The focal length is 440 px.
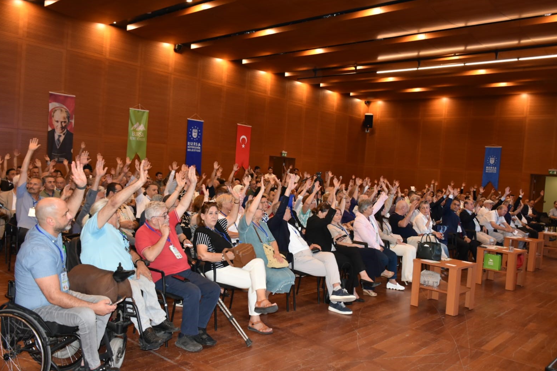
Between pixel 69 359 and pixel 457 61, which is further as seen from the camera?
pixel 457 61

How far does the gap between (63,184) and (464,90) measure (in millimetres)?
13861

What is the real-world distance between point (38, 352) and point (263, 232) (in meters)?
2.45

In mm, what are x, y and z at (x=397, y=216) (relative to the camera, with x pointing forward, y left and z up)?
(6811, -1839, -485)

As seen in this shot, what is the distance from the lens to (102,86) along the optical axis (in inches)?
429

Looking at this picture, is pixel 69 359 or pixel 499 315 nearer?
pixel 69 359

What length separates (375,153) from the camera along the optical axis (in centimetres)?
1928

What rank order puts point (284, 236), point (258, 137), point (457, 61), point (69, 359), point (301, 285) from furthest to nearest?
1. point (258, 137)
2. point (457, 61)
3. point (301, 285)
4. point (284, 236)
5. point (69, 359)

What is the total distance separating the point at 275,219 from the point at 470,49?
8792 millimetres

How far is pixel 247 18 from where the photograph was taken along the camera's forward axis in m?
9.55

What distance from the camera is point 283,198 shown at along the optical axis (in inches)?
189

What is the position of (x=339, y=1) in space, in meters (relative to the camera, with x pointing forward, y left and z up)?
(8.38, -1.16, 3.48)

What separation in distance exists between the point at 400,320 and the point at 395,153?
14773 millimetres

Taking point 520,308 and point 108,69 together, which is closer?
point 520,308

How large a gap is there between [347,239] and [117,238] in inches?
130

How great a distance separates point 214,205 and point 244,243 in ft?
1.72

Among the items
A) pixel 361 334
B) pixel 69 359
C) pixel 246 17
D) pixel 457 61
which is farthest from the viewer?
pixel 457 61

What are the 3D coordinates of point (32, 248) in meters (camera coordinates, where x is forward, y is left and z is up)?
(2.57, 1.43, -0.37)

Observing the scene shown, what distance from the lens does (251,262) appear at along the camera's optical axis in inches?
165

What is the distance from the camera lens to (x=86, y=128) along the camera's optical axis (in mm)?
10679

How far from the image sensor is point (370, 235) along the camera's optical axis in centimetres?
594

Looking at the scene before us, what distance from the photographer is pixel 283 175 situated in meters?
13.8

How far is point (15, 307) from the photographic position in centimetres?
259
